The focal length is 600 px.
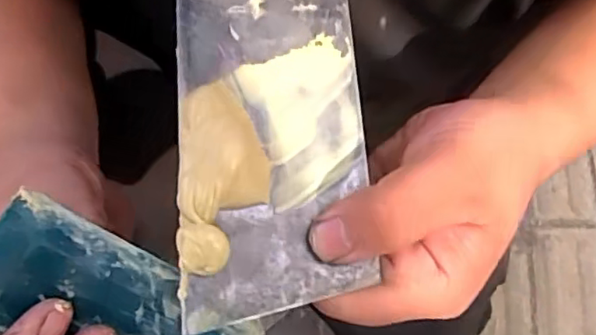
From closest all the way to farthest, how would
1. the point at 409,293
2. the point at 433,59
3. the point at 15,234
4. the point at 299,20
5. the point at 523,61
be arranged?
the point at 15,234
the point at 409,293
the point at 299,20
the point at 523,61
the point at 433,59

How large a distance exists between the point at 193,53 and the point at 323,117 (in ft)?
0.19

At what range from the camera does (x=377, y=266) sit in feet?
0.76

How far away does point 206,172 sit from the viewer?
20.9 cm

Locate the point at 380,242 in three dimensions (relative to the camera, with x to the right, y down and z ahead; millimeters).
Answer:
(29, 26, 214)

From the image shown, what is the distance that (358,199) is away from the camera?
0.703ft

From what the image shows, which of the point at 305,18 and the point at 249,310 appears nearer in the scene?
the point at 249,310

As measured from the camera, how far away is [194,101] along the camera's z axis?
21.7 cm

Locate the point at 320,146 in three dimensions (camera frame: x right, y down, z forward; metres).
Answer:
(0.009, -0.009, 0.236)

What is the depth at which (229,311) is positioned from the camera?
207 millimetres

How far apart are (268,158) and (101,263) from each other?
6.8 cm

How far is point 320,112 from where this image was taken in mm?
239

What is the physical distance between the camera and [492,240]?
22.7 cm

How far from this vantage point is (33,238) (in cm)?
20.1

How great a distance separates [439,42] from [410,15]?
0.04m

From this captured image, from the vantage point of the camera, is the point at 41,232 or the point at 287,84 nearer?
the point at 41,232

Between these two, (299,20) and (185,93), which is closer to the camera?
(185,93)

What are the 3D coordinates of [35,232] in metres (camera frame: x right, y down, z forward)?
(-0.086, 0.021, 0.200)

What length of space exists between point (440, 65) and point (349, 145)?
0.656 ft

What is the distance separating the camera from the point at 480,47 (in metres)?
0.39

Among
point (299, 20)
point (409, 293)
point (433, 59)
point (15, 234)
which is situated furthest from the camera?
point (433, 59)

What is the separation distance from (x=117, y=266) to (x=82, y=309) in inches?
0.87

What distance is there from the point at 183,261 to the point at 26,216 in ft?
0.17
